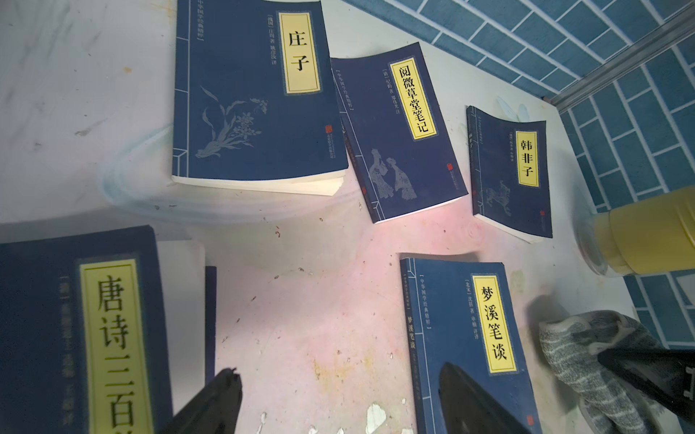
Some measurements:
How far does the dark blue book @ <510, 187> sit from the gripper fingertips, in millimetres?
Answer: The gap is 380 millimetres.
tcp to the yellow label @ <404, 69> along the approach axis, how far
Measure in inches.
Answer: Looks like 10.8 inches.
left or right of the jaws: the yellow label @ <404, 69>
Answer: My answer: right.
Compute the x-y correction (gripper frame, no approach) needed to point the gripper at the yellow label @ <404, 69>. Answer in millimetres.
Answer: Shift 76 millimetres right and 118 millimetres up.
